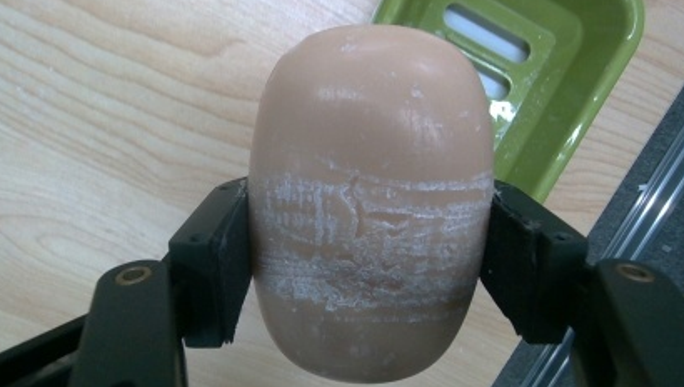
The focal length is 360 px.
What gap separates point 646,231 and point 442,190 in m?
1.285

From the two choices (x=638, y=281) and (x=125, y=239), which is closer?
(x=638, y=281)

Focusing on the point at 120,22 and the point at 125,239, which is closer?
the point at 120,22

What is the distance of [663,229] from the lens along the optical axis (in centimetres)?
101.0

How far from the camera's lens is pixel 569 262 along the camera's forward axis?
66mm

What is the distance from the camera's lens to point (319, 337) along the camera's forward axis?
80mm

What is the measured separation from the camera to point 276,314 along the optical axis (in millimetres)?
81

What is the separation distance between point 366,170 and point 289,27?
0.401 ft

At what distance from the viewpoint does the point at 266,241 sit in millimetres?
77

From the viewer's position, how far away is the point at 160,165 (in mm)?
174

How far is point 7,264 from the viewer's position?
0.184m

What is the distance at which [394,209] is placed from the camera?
0.068 m

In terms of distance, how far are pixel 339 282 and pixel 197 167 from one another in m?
0.126

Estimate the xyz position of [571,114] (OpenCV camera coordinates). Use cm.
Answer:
(9.2, -3.2, 14.4)

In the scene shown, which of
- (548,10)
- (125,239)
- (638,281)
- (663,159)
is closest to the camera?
(638,281)

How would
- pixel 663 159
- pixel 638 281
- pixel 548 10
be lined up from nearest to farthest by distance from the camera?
pixel 638 281, pixel 548 10, pixel 663 159

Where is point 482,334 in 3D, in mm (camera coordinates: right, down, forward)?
(77, 77, 197)

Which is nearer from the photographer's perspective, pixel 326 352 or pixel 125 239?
pixel 326 352

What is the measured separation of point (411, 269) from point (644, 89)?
17.8 cm

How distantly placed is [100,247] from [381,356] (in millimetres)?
167

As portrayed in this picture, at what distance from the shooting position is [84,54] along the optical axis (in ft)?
0.534

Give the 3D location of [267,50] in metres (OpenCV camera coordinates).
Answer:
(-0.034, -0.065, 0.164)

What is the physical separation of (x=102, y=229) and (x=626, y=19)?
0.802 ft
